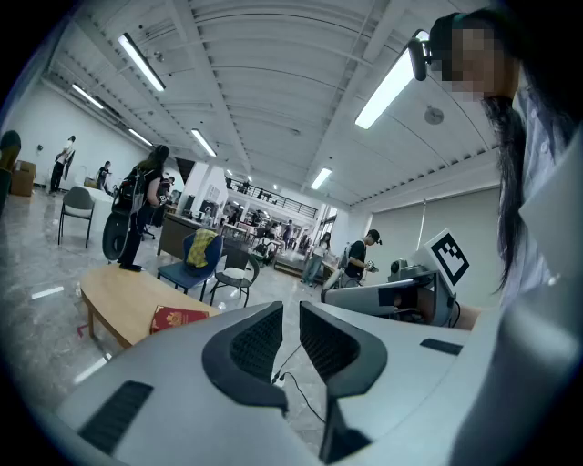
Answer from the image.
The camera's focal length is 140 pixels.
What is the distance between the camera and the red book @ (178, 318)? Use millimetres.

490

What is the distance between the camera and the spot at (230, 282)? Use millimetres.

1365

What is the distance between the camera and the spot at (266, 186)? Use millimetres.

4476

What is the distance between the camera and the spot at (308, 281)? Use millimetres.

3472

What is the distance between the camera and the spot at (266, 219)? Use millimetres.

4566

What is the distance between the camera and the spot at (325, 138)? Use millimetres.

1956

